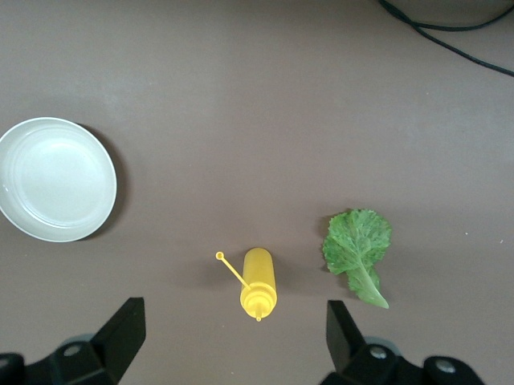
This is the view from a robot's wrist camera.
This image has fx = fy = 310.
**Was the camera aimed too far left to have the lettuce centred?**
yes

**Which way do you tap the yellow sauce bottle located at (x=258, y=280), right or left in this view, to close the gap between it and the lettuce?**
right

